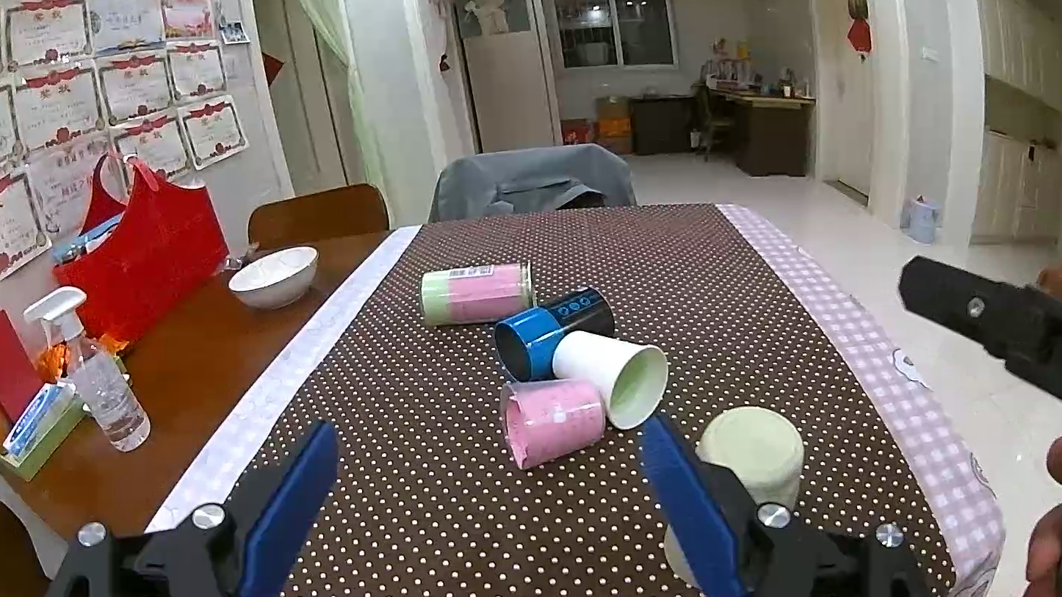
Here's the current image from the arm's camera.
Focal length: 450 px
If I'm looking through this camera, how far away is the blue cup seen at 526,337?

About 0.41 meters.

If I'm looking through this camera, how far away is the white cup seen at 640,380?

About 0.38 meters.

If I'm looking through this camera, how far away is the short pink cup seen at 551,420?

About 0.32 meters.

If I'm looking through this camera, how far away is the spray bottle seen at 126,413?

About 0.41 meters.

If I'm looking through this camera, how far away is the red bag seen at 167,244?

About 0.79 meters.

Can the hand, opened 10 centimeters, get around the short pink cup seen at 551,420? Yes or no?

Yes.

